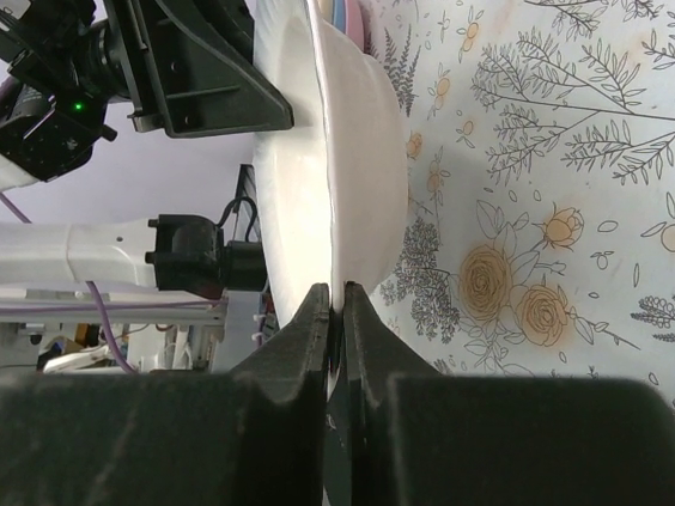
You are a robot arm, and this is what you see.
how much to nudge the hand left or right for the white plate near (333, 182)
0.1 cm left
